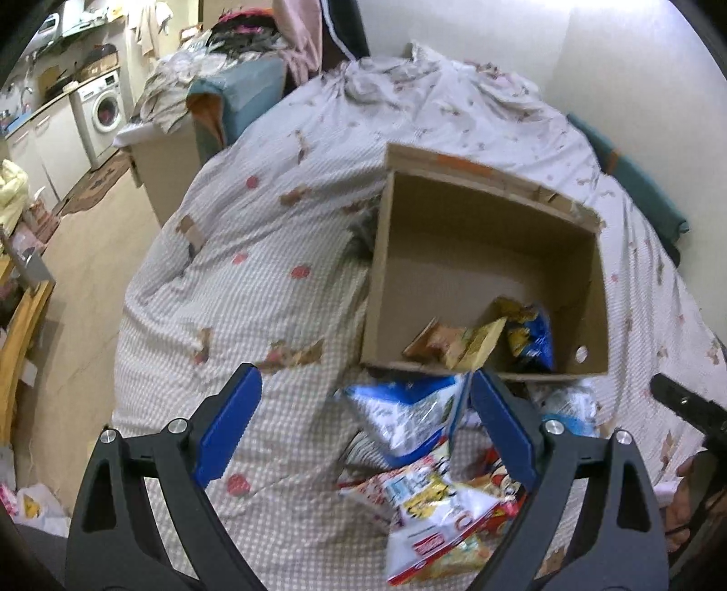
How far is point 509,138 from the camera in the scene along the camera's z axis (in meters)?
0.856

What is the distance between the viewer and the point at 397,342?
30.0 cm

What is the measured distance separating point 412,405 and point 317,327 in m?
0.143

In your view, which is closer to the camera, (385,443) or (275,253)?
(385,443)

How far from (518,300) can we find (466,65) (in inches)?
53.81

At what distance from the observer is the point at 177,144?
50.7 cm

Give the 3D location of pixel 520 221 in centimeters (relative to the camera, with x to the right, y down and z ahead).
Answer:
(18.3, -8.2, 28.6)

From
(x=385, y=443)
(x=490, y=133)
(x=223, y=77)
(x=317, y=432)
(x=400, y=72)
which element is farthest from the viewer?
(x=400, y=72)

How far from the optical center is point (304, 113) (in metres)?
0.514

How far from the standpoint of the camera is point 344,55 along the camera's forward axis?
0.891m

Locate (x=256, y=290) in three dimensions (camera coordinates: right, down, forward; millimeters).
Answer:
(-128, -1, 314)

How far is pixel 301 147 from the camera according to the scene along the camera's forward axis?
0.452 meters

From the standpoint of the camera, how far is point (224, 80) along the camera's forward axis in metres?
0.297

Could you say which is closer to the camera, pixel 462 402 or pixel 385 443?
pixel 385 443

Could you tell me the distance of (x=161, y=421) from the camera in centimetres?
19.9

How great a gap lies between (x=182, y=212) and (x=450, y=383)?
38.6 centimetres

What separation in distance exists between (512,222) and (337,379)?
262mm

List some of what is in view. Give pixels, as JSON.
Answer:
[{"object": "washing machine", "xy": [102, 114]}, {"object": "box", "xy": [386, 273]}]
